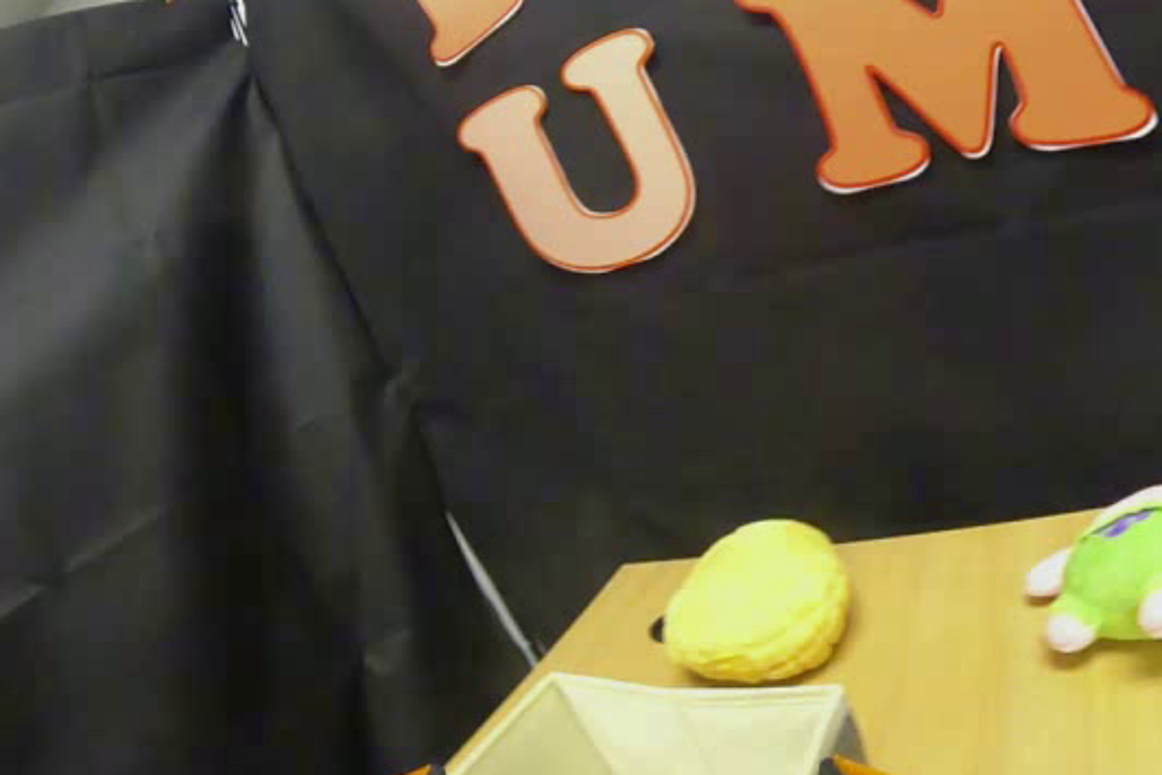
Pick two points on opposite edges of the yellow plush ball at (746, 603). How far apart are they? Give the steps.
Physical size ≈ 15.4 cm
Edges: (667, 603), (850, 603)
Size in pixels = 850 - 667 = 183 px
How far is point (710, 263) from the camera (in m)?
0.76
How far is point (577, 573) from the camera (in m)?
1.10
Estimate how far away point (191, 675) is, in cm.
75.6
